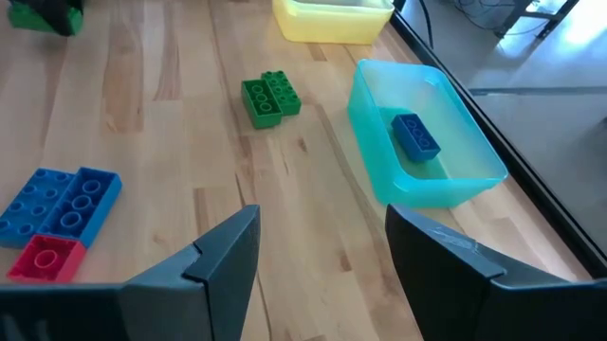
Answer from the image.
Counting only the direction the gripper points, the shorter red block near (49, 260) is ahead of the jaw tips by 0.089 m.
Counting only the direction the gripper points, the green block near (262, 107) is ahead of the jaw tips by 0.269 m.
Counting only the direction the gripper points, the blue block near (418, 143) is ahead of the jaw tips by 0.268 m.
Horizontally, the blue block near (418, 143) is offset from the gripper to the right.
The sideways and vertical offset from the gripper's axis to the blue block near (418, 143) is 0.131 m to the right and 0.048 m down.
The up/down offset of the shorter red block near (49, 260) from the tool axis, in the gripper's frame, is 0.086 m down.
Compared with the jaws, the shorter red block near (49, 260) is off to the left.
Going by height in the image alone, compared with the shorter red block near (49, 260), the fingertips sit higher.
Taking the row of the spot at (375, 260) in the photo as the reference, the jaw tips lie above it.
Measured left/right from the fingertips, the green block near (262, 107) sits 0.058 m to the left.
